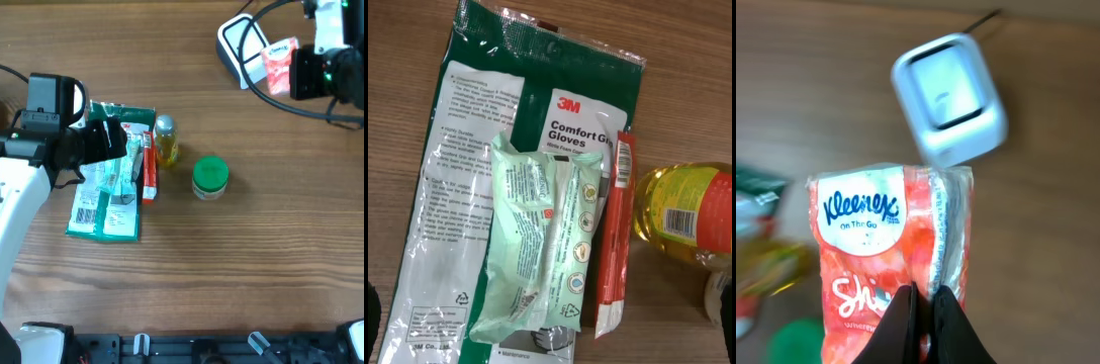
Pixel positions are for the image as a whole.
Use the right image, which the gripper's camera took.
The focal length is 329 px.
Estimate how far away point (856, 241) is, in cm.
10.5
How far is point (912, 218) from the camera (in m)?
0.098
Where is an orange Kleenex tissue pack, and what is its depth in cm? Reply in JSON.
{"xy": [888, 264], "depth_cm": 10.1}
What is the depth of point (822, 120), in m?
0.442
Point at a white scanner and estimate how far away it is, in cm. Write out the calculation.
Position in the image: (949, 98)
Edge pixels: (926, 42), (972, 157)
Size in pixels = sqrt((972 - 926)^2 + (157 - 42)^2) = 124 px
Real size: about 13.8 cm
Depth = focal length * real size / size in pixels = 329 * 13.8 / 124 = 36.6 cm
